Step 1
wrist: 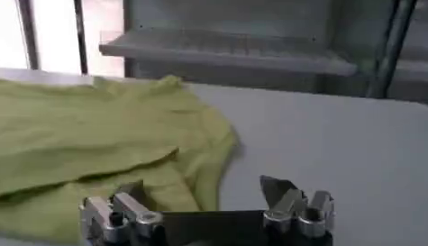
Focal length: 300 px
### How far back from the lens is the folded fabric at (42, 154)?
29.2 centimeters

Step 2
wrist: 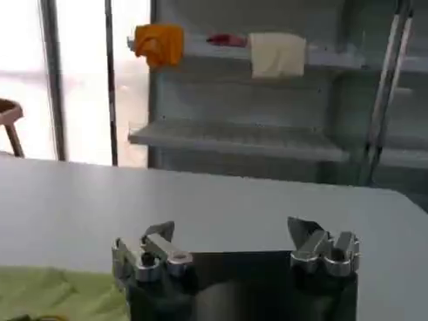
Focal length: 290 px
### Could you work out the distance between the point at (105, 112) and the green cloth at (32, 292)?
166.5 centimeters

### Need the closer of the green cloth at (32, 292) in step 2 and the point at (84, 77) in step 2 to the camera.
The green cloth at (32, 292) in step 2

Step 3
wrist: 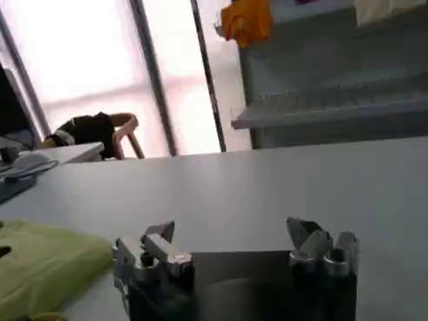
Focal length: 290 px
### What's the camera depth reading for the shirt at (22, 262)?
33.7 centimeters

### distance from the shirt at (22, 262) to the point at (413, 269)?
40.7 centimeters

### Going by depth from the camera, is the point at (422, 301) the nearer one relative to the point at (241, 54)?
Yep

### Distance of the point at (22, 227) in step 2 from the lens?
40.5 centimeters

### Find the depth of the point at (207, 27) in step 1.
137.1 centimeters

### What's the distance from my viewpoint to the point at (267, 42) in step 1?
124.7 centimeters

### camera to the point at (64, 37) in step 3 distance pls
212.0 centimeters

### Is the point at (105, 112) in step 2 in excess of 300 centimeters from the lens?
Nope

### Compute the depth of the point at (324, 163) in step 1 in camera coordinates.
32.5 centimeters

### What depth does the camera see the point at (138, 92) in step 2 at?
174.7 centimeters

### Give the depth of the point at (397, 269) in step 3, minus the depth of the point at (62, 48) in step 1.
-145.7 centimeters

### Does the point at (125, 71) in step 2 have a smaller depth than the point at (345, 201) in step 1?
Nope

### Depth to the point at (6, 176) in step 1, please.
25.7 centimeters

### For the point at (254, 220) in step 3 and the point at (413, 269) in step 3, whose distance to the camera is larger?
The point at (254, 220) in step 3

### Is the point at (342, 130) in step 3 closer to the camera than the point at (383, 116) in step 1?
Nope

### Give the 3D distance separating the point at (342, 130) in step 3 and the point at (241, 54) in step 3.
61.7 centimeters

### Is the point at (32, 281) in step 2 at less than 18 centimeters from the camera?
Nope

